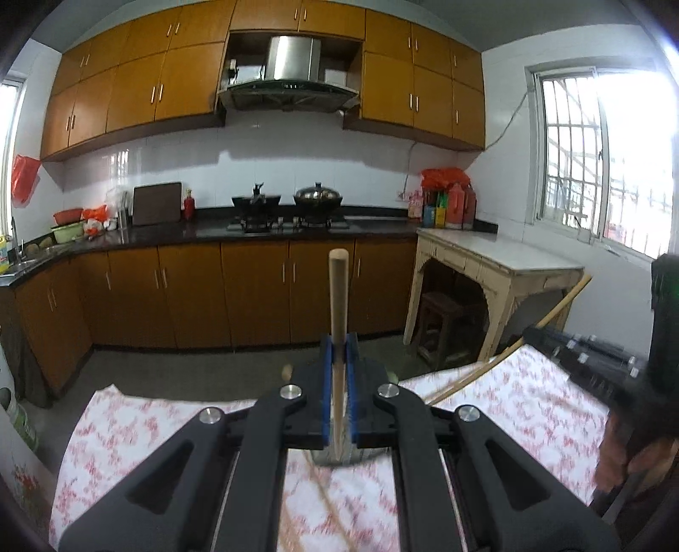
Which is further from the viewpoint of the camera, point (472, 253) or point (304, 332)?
point (304, 332)

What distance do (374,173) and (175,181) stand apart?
1540 millimetres

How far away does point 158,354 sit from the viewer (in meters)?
1.379

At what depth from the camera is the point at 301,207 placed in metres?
1.611

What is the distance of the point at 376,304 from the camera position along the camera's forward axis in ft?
5.563

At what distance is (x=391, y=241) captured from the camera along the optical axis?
1.555 meters

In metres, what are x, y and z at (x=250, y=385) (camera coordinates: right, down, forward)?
(-0.483, 0.591, 1.289)

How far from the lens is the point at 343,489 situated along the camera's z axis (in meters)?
0.299

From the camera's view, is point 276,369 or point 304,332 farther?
point 304,332

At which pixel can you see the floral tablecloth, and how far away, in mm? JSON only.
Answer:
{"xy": [531, 395], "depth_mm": 468}

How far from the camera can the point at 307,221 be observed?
159.2 centimetres

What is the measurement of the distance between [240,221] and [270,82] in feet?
2.946

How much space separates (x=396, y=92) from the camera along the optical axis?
4.630 ft

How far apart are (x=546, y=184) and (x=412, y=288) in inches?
51.95

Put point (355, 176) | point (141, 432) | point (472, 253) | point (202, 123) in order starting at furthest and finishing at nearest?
point (355, 176) > point (202, 123) > point (472, 253) > point (141, 432)

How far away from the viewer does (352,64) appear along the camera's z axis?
1.458 meters

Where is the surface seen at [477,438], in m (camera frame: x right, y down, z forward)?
(0.039, 0.046, 0.056)

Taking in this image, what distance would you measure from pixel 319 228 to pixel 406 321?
908 millimetres

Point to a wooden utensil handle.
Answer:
(338,297)
